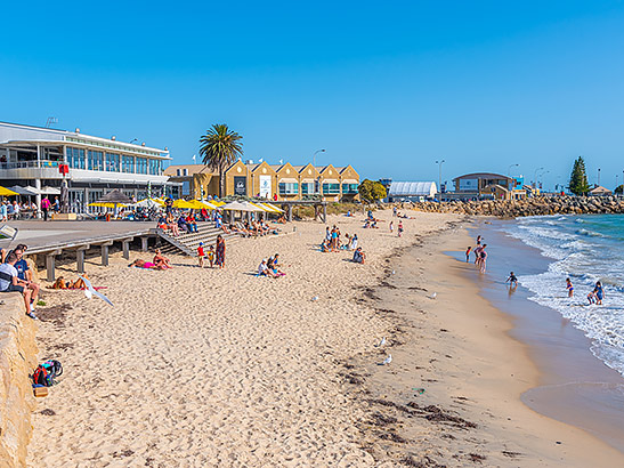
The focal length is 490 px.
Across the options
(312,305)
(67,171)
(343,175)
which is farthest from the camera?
(343,175)

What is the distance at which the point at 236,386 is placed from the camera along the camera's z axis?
8.67m

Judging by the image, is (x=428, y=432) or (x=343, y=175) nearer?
(x=428, y=432)

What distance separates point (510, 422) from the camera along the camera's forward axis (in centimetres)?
838

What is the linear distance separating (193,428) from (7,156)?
3673 centimetres

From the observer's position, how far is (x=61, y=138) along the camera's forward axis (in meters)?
36.4

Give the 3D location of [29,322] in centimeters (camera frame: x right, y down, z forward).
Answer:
(-567, 177, 993)

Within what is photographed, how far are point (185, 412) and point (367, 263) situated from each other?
1768 cm

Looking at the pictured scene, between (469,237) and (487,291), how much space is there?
23.9 metres

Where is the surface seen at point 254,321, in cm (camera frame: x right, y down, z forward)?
(-149, 229, 1286)

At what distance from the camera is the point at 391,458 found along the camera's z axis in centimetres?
671

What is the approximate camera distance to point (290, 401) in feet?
27.2

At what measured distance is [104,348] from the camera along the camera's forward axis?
999 cm

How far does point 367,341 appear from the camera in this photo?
1196 centimetres

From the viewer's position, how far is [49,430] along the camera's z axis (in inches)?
264

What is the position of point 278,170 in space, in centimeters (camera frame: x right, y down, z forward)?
(-450, -864, 6681)

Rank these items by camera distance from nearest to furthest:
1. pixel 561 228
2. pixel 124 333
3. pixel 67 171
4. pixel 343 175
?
pixel 124 333
pixel 67 171
pixel 561 228
pixel 343 175

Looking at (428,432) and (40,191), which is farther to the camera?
(40,191)

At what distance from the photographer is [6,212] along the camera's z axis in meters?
27.7

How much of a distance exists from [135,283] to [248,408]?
974 cm

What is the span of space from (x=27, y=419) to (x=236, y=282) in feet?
36.0

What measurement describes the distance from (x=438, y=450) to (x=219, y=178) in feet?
183

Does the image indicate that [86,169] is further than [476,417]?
Yes
